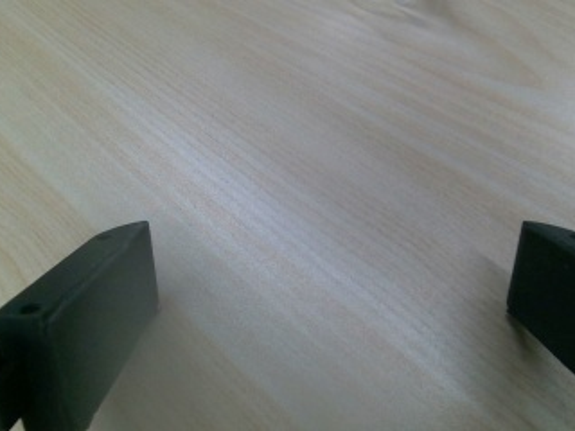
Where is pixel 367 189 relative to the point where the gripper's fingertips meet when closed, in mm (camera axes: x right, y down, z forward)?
(12, -14, 2)

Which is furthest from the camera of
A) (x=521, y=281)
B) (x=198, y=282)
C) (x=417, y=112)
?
(x=417, y=112)

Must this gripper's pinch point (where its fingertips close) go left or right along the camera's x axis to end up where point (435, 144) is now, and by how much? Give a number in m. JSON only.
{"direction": "right", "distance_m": 0.035}

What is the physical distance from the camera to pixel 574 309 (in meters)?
0.068

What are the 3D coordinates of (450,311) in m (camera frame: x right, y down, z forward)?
(0.041, 0.024, 0.097)

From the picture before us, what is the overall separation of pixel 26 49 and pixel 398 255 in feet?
0.494

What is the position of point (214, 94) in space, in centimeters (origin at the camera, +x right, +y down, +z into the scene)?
(-2.5, -4.1, 13.2)

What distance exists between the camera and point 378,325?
96 millimetres

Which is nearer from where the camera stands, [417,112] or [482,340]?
[482,340]

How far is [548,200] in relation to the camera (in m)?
0.111

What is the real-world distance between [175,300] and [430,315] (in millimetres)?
64

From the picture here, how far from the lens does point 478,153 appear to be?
119mm

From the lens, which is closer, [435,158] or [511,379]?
[511,379]

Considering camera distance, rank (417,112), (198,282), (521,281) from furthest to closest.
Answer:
(417,112), (198,282), (521,281)

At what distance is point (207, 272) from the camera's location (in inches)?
4.07

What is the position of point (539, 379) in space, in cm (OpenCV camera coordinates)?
(5.9, 3.8, 8.9)

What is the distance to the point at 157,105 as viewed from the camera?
13.1cm

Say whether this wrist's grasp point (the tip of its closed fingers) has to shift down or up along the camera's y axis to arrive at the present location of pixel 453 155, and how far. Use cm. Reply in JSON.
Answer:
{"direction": "up", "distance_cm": 2.5}

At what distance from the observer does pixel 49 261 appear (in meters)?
0.106

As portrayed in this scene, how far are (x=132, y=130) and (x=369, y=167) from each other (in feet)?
0.250

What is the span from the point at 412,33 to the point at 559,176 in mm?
73

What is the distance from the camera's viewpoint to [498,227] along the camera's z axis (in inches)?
4.22

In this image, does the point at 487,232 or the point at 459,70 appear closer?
the point at 487,232

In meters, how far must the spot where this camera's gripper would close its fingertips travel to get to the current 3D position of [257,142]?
0.037

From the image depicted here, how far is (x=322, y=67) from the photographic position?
13.7 centimetres

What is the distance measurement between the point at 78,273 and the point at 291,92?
0.092 metres

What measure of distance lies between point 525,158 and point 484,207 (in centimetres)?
2.4
